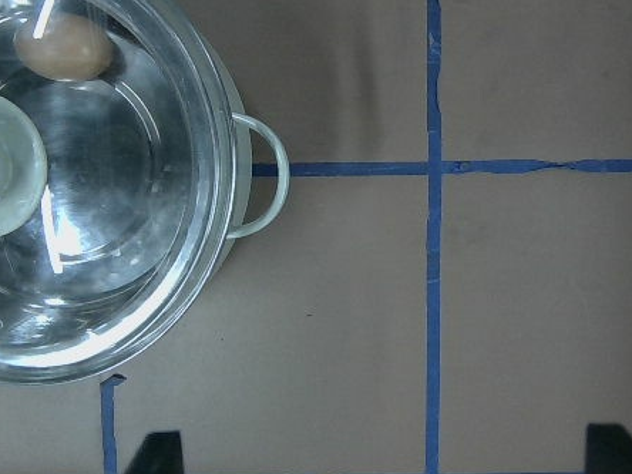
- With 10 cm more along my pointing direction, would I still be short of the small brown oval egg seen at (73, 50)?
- Yes.
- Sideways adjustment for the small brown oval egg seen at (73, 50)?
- Looks like 17.0 cm to the left.
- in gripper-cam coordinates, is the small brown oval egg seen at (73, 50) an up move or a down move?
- Direction: up.
